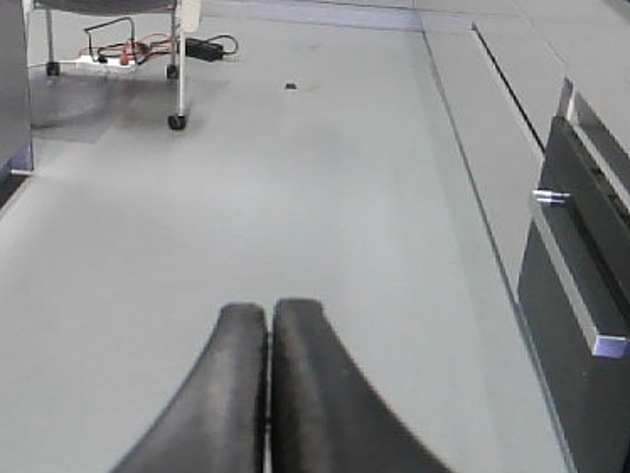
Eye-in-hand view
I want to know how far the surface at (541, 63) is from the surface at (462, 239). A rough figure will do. 62 centimetres or so.
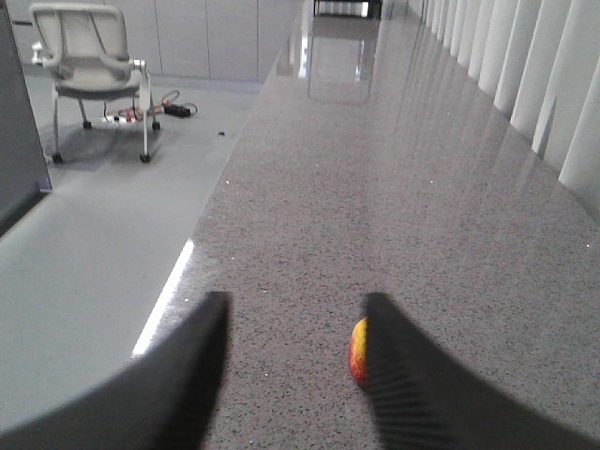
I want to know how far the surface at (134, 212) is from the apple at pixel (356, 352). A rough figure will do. 196 centimetres or so.
